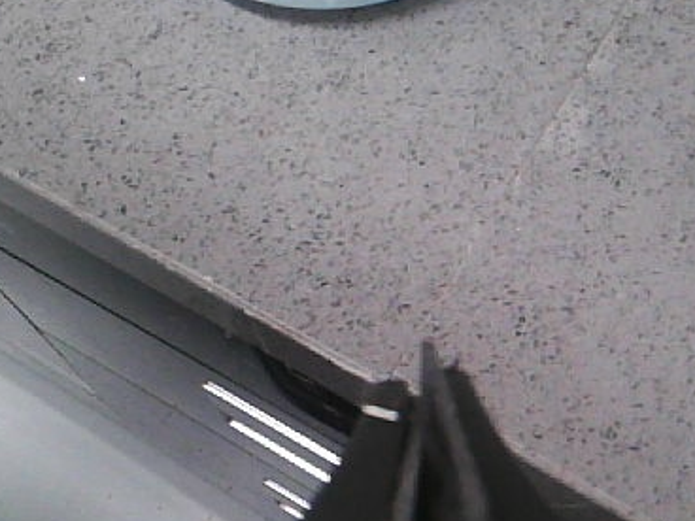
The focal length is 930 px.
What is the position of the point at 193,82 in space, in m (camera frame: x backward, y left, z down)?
(-0.382, 0.063, -0.073)

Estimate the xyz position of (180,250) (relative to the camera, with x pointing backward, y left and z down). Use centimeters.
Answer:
(-34.6, 6.1, -0.4)

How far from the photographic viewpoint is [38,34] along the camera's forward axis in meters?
0.400

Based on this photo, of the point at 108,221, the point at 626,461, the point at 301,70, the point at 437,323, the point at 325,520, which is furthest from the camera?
the point at 301,70

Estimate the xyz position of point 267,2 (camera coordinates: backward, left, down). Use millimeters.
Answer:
(-391, 34, -109)

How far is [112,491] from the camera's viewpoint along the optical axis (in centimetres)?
110.4

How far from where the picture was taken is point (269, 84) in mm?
379

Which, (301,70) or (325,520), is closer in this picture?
(325,520)

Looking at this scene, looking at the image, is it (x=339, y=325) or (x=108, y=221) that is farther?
(x=108, y=221)

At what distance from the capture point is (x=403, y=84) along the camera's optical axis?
374 millimetres

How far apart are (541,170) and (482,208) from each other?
0.093 ft

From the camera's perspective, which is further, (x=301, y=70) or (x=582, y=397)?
(x=301, y=70)

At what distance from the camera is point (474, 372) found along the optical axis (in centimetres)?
31.5

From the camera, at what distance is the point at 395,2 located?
394mm

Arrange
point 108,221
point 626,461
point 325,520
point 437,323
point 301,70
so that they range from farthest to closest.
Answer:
point 301,70
point 108,221
point 437,323
point 626,461
point 325,520

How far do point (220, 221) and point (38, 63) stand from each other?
11.3cm

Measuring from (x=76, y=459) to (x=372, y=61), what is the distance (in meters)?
0.869

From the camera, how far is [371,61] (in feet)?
1.249

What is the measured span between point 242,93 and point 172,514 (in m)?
0.803

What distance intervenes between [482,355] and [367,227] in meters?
0.065

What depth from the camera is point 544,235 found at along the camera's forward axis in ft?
1.106

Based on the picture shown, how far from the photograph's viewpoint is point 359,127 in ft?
1.200

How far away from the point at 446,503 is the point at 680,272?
0.865ft
